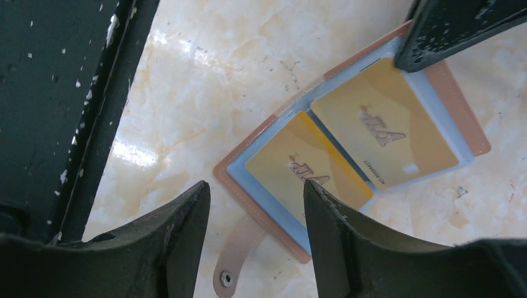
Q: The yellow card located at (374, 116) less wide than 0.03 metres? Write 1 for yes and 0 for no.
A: 0
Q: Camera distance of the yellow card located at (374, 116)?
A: It's about 0.161 metres away.
